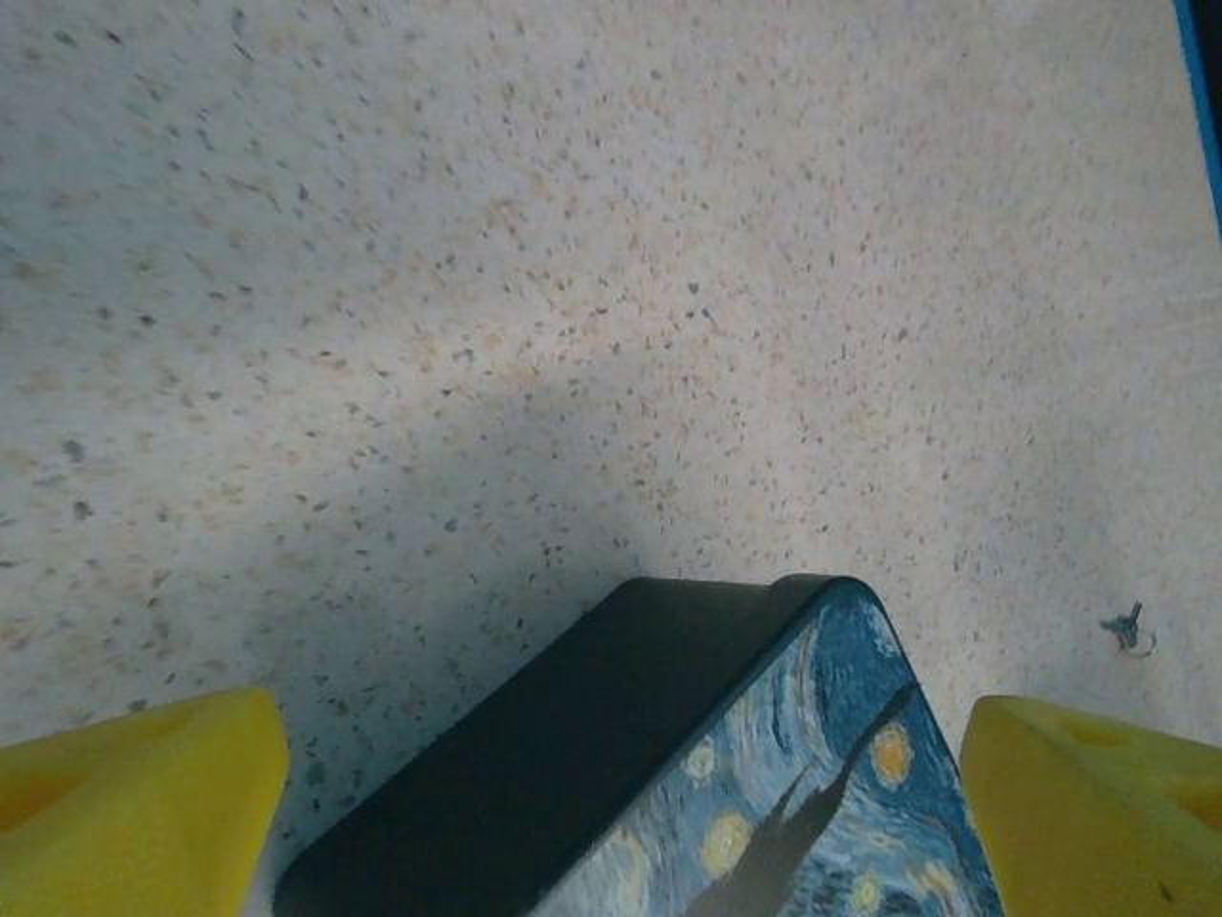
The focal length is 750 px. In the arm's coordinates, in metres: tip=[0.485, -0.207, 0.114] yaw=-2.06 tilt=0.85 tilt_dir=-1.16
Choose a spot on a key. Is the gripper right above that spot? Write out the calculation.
Key: at (1127, 625)
Spot straight below the gripper: (380, 658)
Offset right in the image ≈ 0.388 m
Offset up in the image ≈ -0.007 m (as if seen from straight overhead; perspective puts the point's pixel above the landing spot)
Image right, in the arm's axes = (cos(yaw), sin(yaw)) = (cos(-2.06), sin(-2.06)) = (-0.470, -0.883)
Image up, in the arm's axes = (-sin(yaw), cos(yaw)) = (0.883, -0.470)
Move = offset right × image right + offset up × image up = 0.388 × (-0.470, -0.883) + (-0.007) × (0.883, -0.470) = (-0.189, -0.339) m
New position = tip + move = (0.485, -0.207) + (-0.189, -0.339) = (0.296, -0.546) m
Distance to move = √((-0.189)² + (-0.339)²) = 0.388 m
Lined up (within 0.02 m)? 0.388 ≥ 0.02, so no
